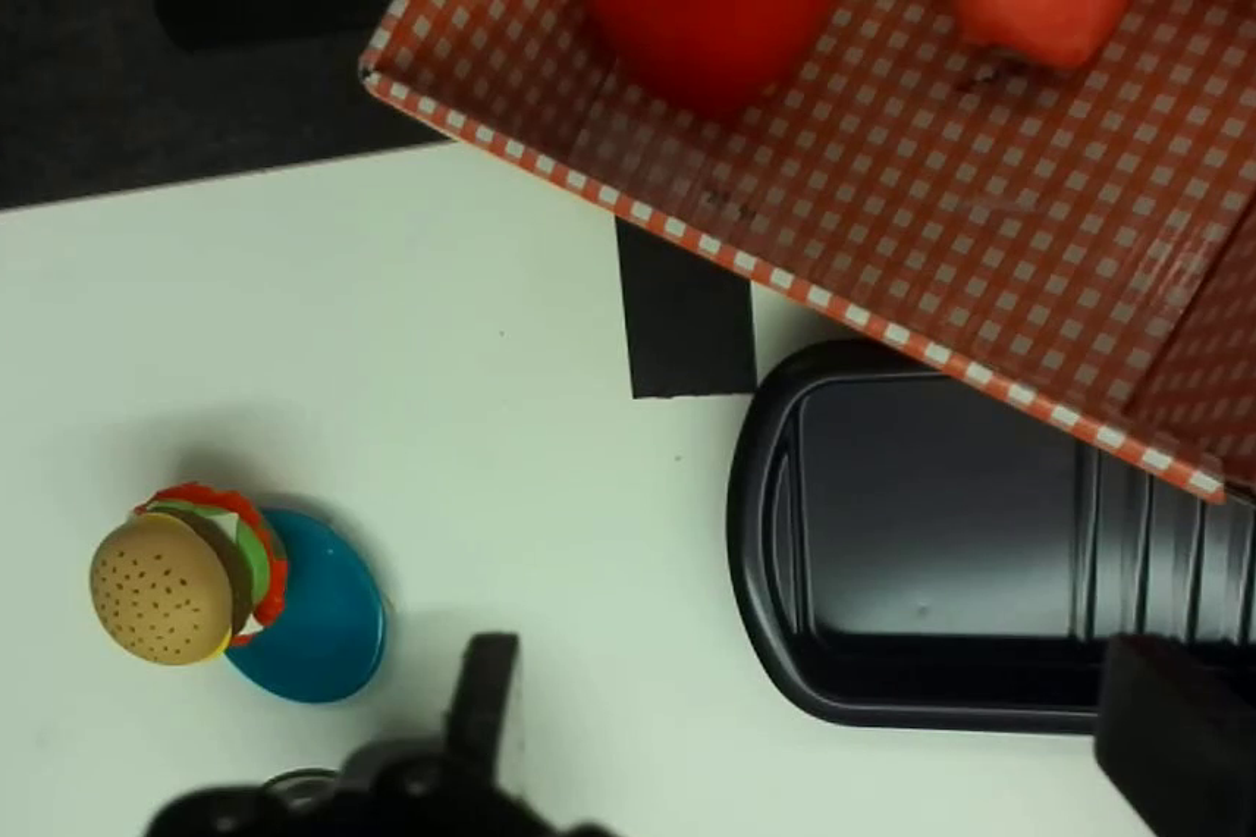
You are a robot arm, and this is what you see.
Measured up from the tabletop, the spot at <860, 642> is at 0 centimeters.
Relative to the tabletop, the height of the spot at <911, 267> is 2 centimeters.
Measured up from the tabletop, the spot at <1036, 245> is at 2 centimeters.
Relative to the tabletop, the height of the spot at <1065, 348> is 3 centimeters.
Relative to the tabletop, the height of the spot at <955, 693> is 2 centimeters.
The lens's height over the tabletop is 41 centimeters.
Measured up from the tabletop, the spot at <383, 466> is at 0 centimeters.
